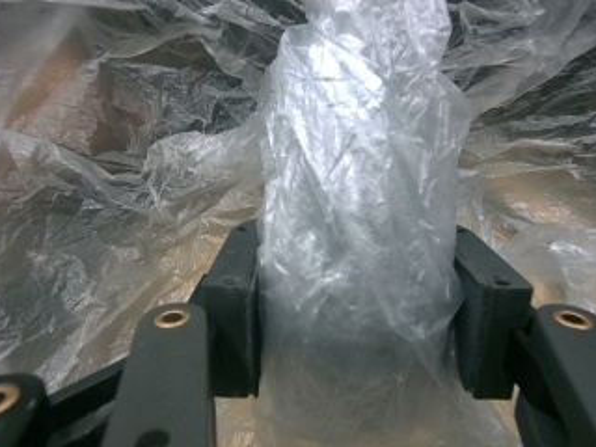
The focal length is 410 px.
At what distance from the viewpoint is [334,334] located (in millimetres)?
76

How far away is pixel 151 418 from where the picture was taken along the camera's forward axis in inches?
1.99

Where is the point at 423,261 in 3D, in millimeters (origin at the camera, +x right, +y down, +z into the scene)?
(24, 7, 75)

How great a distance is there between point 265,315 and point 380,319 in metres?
0.02

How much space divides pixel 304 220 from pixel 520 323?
0.04 meters

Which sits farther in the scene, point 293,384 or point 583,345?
point 293,384

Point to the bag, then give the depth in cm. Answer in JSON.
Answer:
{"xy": [356, 140], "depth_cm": 7.5}

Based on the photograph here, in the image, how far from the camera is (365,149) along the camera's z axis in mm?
75

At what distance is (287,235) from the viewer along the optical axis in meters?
0.08

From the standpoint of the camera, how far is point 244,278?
0.07 m

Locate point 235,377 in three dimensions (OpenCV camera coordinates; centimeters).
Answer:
(-1.2, 2.9, 7.6)

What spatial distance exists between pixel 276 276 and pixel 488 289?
0.125ft

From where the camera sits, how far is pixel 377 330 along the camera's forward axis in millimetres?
75

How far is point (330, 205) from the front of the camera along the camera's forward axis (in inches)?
2.93

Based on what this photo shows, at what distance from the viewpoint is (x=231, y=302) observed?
0.238 feet
